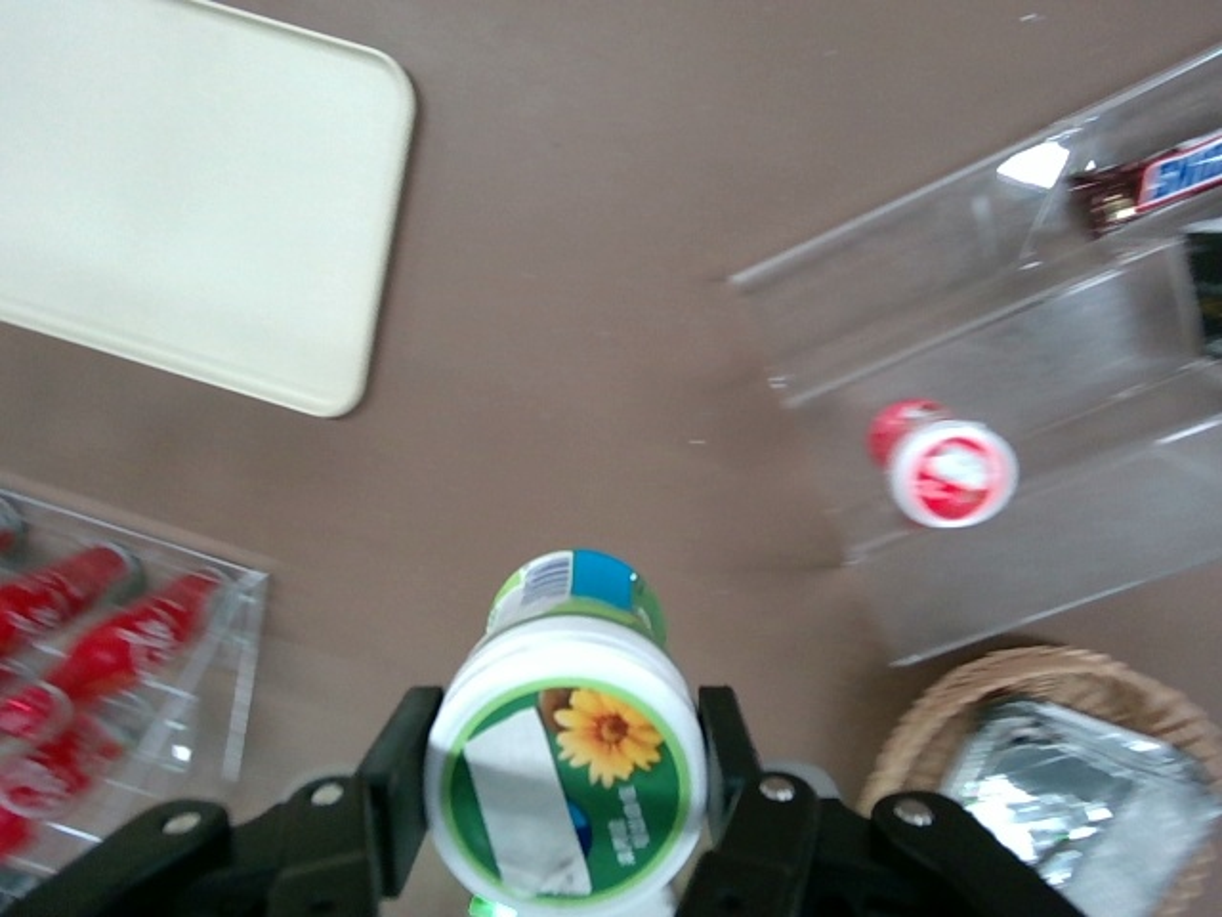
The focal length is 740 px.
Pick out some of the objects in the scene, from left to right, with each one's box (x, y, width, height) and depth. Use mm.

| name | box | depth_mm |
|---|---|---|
| white tray | [0, 0, 414, 416] | 544 |
| red bottle | [0, 571, 225, 172] | 494 |
| red bottle | [0, 544, 141, 111] | 529 |
| clear plastic tray | [0, 491, 269, 416] | 677 |
| red bottle | [0, 693, 153, 167] | 444 |
| red bottle | [0, 499, 25, 55] | 626 |
| clear plastic tray | [733, 50, 489, 613] | 510 |
| wicker basket | [859, 646, 363, 271] | 549 |
| red white small container | [869, 399, 151, 128] | 372 |
| silver foil packet | [941, 699, 281, 218] | 533 |

